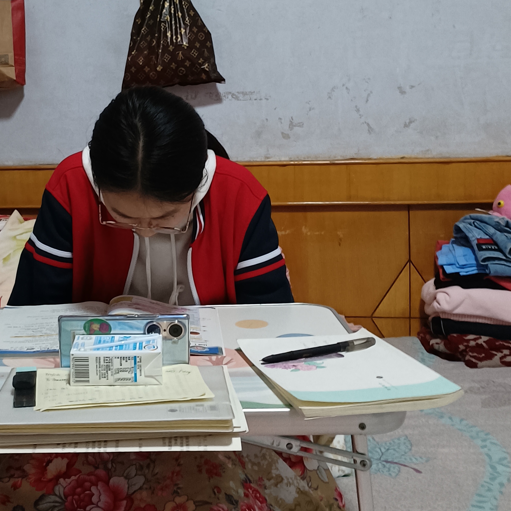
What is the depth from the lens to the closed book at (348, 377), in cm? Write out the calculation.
Opposite edges: (237, 340), (459, 392)
Real span across the view ~ 28.0 cm
Apparent span = sqrt((459 - 237)**2 + (392 - 340)**2) = 228 px
Focal length ~ 810 px
Distance = focal length * real span / apparent span = 810 * 28.0 / 228 = 99.5 cm
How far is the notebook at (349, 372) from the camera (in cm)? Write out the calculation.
Opposite edges: (238, 339), (460, 391)
Real span across the view ~ 27.9 cm
Apparent span = sqrt((460 - 238)**2 + (391 - 339)**2) = 228 px
Distance = focal length * real span / apparent span = 810 * 27.9 / 228 = 99.1 cm
